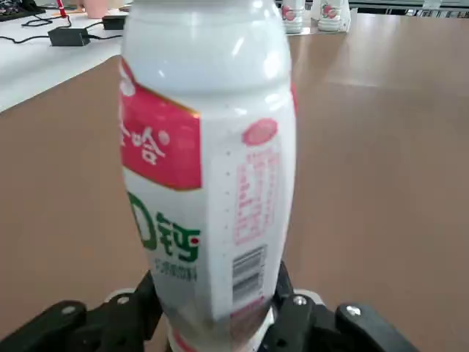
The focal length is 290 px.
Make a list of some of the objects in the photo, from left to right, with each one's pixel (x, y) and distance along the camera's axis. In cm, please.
- black power adapter: [58, 37], 71.4 cm
- black power adapter: [116, 22], 85.3 cm

